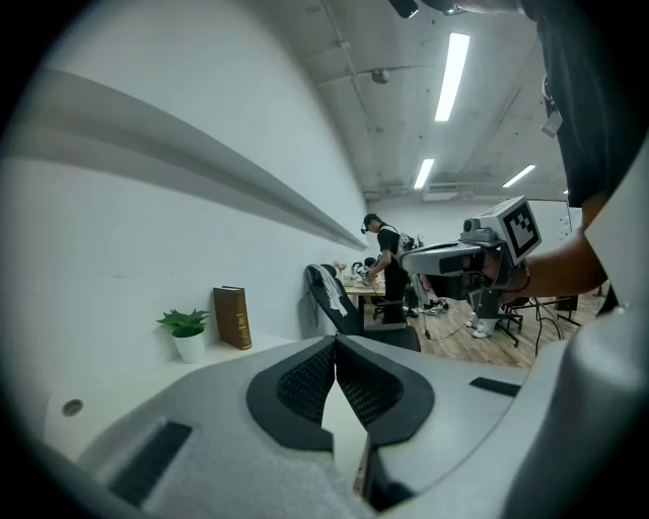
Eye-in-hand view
Query: what is distance of the surface at (218, 283) to the camera
A: 0.55 meters B: 0.79 meters
Result: A
Query: Compute the norm of the vector from the surface at (422, 138) to the surface at (421, 203).
A: 2.06 meters B: 3.98 meters
Result: A
Query: Check whether the distance from the camera to the surface at (421, 203) exceeds 7.3 meters.
A: Yes B: No
Result: B
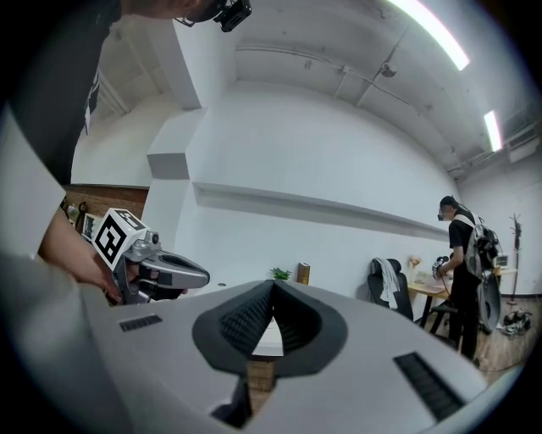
Query: what is distance of the surface at (214, 200) to the camera
A: 1.04 meters B: 2.10 meters C: 1.48 meters D: 2.98 meters
Result: A
Query: Compute the norm of the vector from the surface at (324, 193) to the surface at (170, 186).
A: 0.63 meters B: 1.22 meters
Result: B
Query: Check whether the distance from the camera to the surface at (170, 186) exceeds 0.6 meters.
A: Yes B: No
Result: A
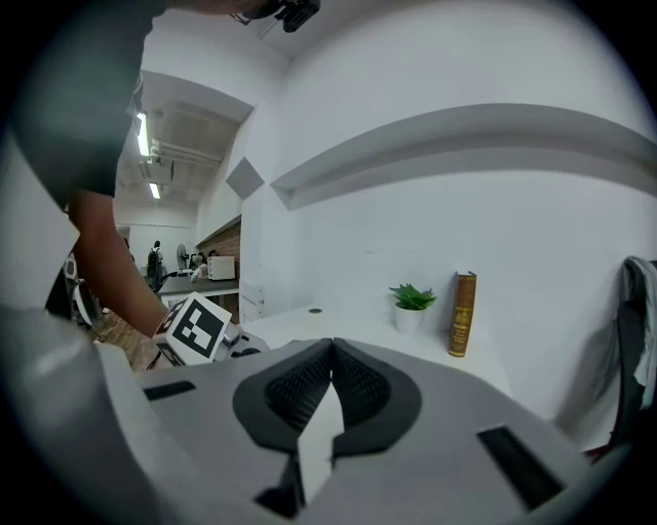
Query: what is distance of the surface at (364, 242) to the camera
A: 1.08 meters B: 1.73 meters C: 0.67 meters D: 2.78 meters
Result: C
Query: Compute the norm of the vector from the surface at (338, 198) to the surface at (429, 272).
A: 0.55 meters B: 1.16 meters
Result: A
Query: Check whether the distance from the camera to the surface at (429, 272) exceeds 0.9 meters.
A: No B: Yes
Result: A
